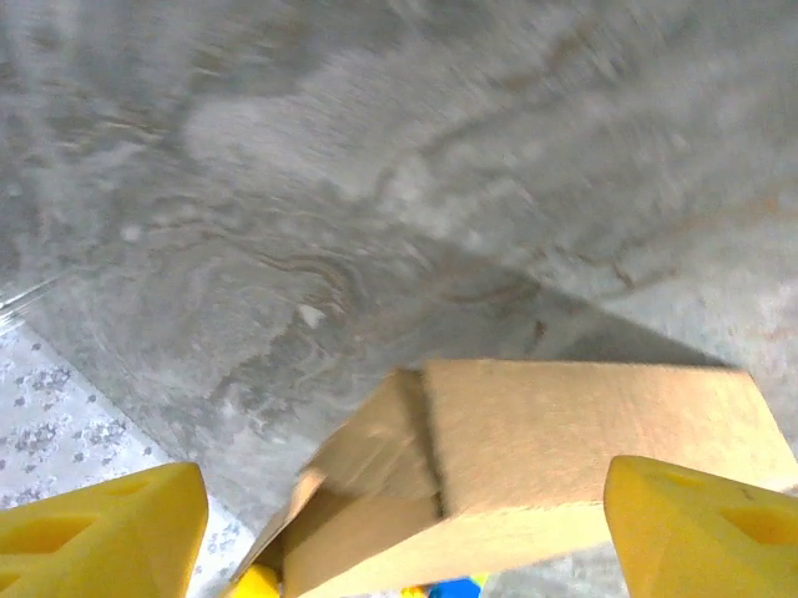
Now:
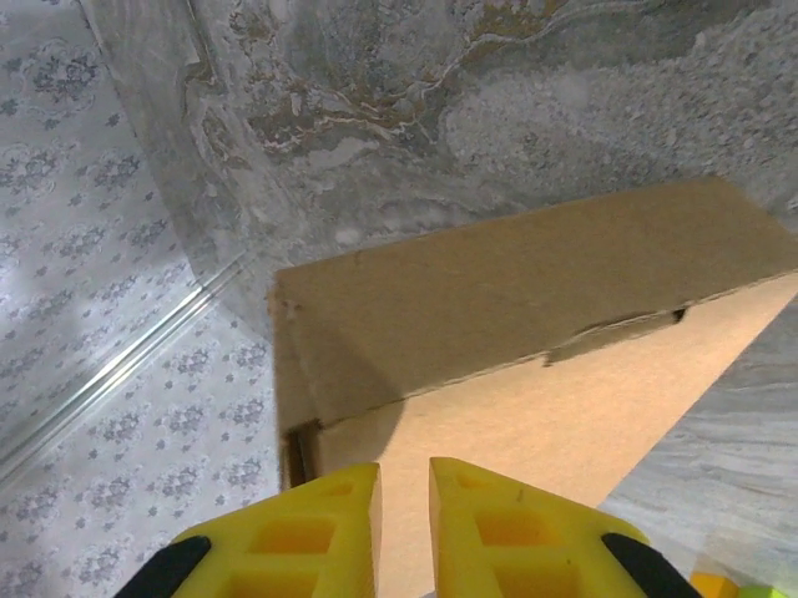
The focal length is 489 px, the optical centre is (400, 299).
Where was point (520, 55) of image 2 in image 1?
[219, 85]
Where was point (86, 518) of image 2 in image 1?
out of view
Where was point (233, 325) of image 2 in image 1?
[35, 347]
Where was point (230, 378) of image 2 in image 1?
[20, 401]
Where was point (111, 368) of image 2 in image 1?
out of view
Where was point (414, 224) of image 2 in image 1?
[177, 220]
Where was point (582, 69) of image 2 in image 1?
[252, 97]
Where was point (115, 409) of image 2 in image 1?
out of view
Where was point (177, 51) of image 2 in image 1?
out of view
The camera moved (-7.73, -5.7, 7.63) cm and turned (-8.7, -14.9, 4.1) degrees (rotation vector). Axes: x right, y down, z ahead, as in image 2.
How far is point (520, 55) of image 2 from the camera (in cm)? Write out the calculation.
Same point in image 1: (219, 85)
Lens distortion: small
With the camera's turn undone = (219, 85) rotated by (8.7, 14.9, -4.1) degrees = (328, 17)
Parallax in x = 328 - 520 = -192 px
Pixels from centre = 328 - 400 = -72 px
Depth = (focal length × move right - pixels from centre × move ahead) / parallax = (489 × (-7.73) - (-72) × 7.63) / (-192) = (-3779.97 - (-549.36)) / (-192) = -3230.61 / (-192) = 16.8 cm
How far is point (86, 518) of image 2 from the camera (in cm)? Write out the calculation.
Same point in image 1: out of view, so can't triangulate
Depth ≈ 63.4 cm
